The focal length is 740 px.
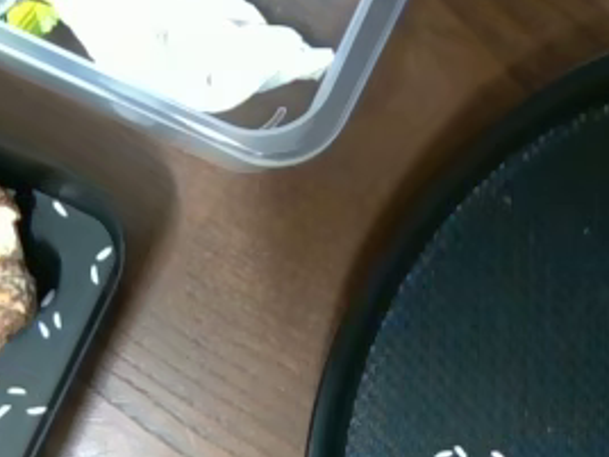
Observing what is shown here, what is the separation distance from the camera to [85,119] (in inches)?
10.79

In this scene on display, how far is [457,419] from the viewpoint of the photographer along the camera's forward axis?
0.886 feet

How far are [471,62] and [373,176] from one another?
0.059 metres

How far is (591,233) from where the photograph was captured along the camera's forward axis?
0.922 feet

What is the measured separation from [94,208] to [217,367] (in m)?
0.072

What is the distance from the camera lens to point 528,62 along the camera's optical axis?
290 mm

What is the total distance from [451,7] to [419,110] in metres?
0.042

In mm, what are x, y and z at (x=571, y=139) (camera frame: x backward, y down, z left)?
(-284, -34, -103)

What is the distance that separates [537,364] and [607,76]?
11.3 centimetres

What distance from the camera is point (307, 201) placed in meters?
0.278

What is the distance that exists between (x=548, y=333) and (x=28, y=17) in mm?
217

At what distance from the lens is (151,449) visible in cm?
26.4

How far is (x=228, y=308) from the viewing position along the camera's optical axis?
272 mm

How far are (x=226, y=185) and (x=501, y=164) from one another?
104 mm

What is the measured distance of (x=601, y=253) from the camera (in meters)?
0.281

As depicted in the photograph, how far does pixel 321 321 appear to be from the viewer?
27.4 cm

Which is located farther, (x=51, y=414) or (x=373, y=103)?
(x=373, y=103)

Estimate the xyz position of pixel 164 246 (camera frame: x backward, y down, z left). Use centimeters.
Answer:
(-27.2, 0.7, 5.0)

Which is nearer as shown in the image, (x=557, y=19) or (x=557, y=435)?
(x=557, y=435)

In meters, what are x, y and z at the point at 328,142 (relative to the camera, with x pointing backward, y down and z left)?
(-0.280, -0.032, -0.009)

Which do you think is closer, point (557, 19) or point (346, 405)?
point (346, 405)
